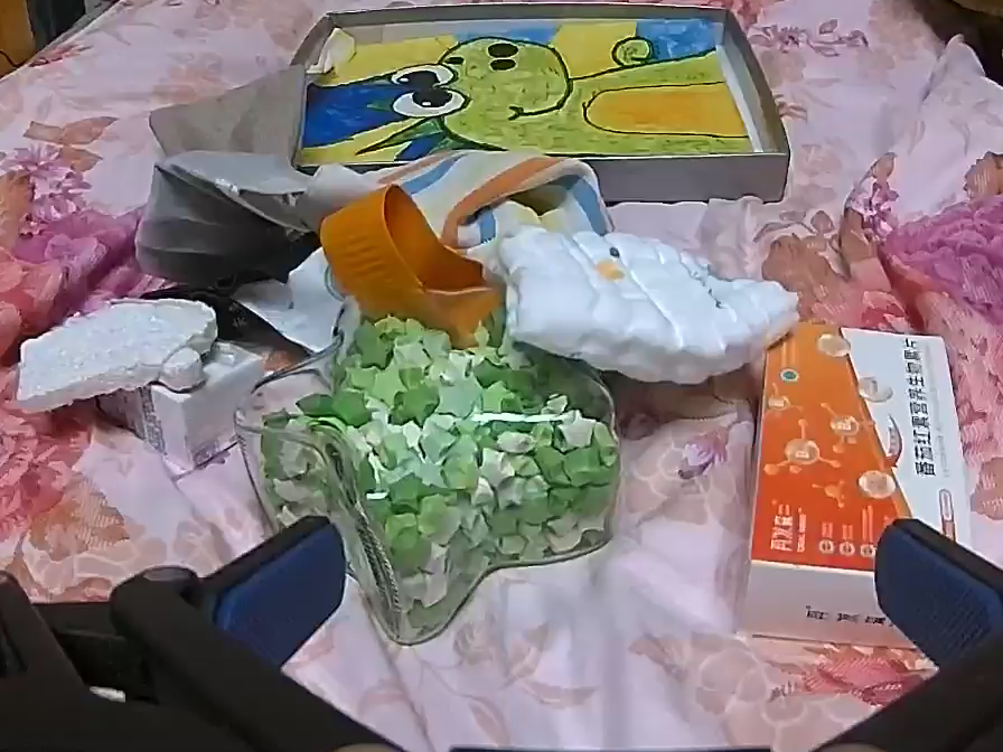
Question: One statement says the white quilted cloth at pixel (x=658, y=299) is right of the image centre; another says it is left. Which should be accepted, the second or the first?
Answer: the first

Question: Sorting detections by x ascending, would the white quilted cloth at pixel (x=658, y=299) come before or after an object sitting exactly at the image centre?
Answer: after

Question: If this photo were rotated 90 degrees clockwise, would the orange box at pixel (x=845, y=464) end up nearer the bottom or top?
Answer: bottom

